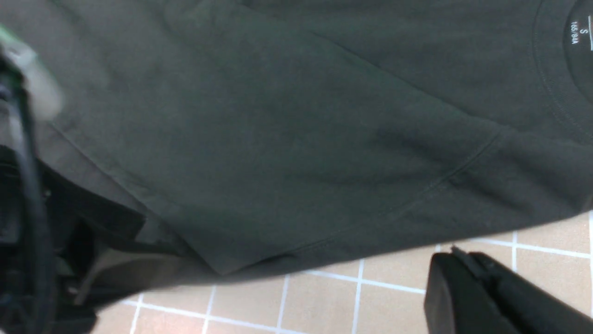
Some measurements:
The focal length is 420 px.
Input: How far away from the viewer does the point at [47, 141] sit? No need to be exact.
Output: 331 millimetres or so.
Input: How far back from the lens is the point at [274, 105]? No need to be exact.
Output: Around 318 millimetres.
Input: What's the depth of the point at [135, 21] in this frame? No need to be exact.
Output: I'd estimate 354 millimetres.
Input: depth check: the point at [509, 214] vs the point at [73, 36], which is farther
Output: The farther one is the point at [73, 36].
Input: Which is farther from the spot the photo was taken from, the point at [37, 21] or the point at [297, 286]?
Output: The point at [37, 21] is the more distant one.
